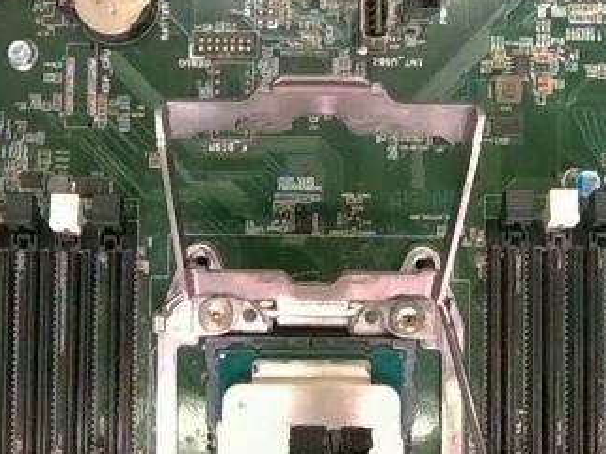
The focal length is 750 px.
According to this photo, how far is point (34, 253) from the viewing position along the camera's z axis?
0.182 meters

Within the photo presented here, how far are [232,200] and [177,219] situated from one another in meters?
0.014

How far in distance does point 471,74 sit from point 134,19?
0.086 m

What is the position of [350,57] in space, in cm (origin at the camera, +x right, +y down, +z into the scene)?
(1.2, -4.3, 18.7)

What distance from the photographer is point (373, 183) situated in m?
0.188

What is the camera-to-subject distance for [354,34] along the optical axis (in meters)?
0.187

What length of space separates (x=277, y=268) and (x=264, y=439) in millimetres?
40

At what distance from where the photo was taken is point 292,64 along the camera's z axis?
0.187 metres

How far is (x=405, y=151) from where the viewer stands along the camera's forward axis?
188 millimetres

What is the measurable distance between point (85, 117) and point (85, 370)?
0.207ft

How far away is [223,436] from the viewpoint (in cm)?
18.0

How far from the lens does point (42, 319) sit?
186mm

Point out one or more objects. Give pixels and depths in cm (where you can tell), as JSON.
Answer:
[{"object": "thin metal locking lever", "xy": [465, 396], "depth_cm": 18.9}, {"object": "cpu cover", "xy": [320, 108]}]

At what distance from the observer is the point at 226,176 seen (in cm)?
18.8

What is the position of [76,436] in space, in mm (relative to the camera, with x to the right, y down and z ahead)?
(-56, 52, 188)
